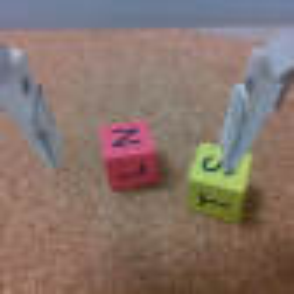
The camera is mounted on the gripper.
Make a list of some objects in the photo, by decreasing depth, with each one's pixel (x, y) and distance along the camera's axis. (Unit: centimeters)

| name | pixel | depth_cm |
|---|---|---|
| red letter cube | [131, 155] | 24.2 |
| yellow letter cube | [215, 194] | 23.0 |

